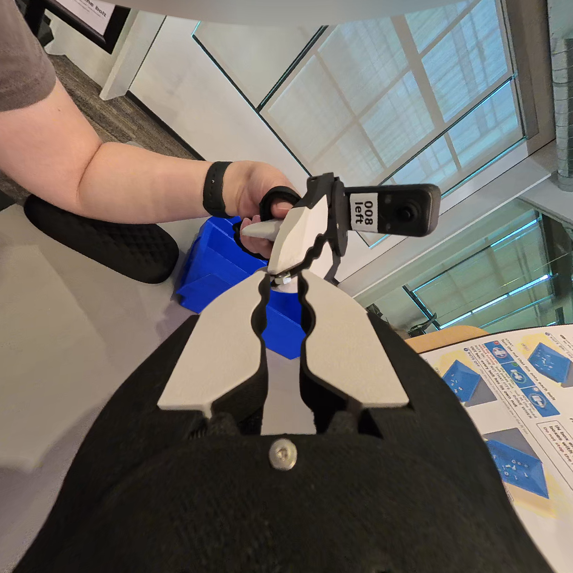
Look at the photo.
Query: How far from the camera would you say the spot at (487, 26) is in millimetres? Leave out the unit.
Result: 2144
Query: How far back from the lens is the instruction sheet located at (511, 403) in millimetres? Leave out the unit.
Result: 375
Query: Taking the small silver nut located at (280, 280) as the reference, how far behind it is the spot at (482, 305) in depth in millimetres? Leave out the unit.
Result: 4498
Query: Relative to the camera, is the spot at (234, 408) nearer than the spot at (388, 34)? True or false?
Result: True
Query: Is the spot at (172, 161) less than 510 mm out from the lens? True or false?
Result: True
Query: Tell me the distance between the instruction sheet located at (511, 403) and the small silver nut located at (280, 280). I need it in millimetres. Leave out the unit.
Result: 460
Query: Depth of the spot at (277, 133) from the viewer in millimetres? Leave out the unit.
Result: 2530
